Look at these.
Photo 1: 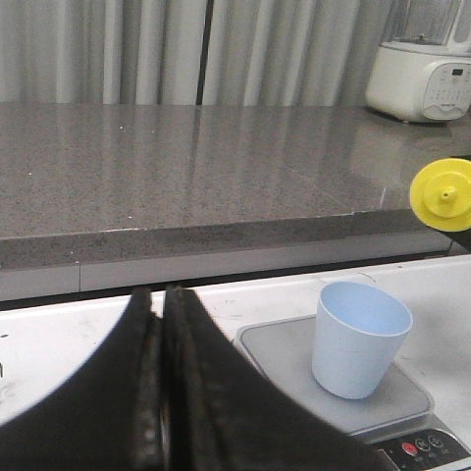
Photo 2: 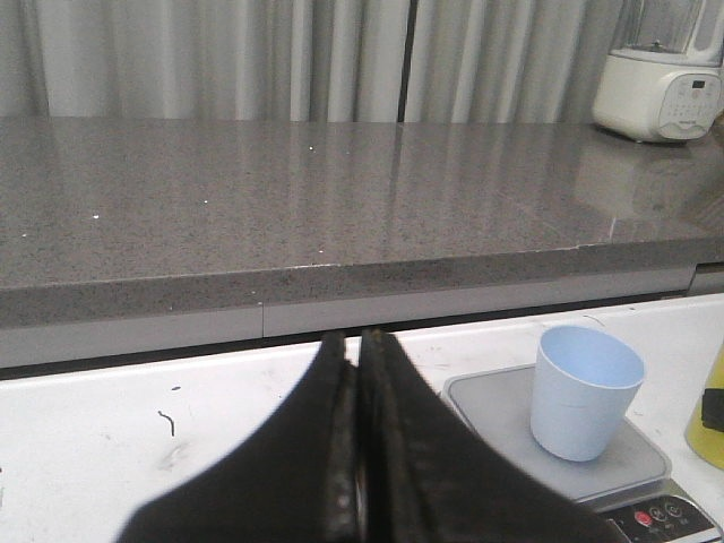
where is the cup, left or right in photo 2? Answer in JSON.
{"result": "right"}
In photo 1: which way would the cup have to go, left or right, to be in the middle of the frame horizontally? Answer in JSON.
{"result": "left"}
